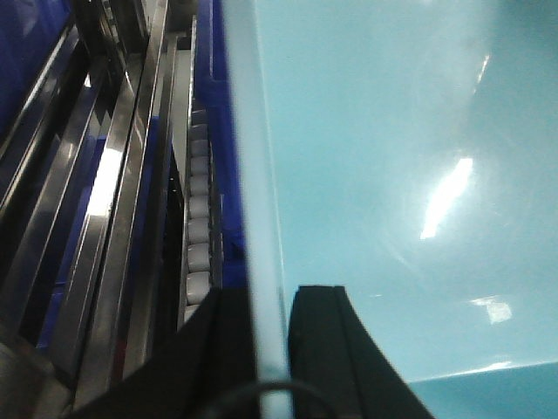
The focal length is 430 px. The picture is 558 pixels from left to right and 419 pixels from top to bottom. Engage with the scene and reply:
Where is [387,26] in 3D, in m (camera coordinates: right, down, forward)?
(0.048, -0.067, 0.180)

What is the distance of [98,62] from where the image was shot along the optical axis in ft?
2.50

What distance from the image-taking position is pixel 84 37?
2.488ft

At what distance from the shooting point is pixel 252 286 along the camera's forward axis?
0.09 m

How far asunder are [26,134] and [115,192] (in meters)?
0.15

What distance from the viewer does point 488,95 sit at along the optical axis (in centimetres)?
19.3

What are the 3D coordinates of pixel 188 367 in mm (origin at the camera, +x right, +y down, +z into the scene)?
(-14, 31, 77)

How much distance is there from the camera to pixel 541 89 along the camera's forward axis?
0.20 m

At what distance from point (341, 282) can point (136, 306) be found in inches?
11.45

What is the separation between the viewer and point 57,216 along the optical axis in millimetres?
491

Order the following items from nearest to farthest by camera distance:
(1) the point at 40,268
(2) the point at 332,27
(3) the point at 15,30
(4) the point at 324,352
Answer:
(4) the point at 324,352 → (2) the point at 332,27 → (1) the point at 40,268 → (3) the point at 15,30

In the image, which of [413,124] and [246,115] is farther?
[413,124]

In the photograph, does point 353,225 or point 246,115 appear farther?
point 353,225

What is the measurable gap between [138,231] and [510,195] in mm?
383

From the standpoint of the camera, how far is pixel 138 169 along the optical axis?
53.0 cm

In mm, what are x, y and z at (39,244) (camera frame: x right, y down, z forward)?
(-237, 57, 452)

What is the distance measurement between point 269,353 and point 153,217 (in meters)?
0.44

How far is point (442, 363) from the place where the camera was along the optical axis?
0.726 feet

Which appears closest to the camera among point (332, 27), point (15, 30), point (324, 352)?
point (324, 352)

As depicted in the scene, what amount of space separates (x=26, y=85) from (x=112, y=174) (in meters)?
0.22

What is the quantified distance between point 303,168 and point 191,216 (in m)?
0.34

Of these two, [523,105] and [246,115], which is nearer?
[246,115]

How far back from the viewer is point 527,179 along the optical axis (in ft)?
0.65
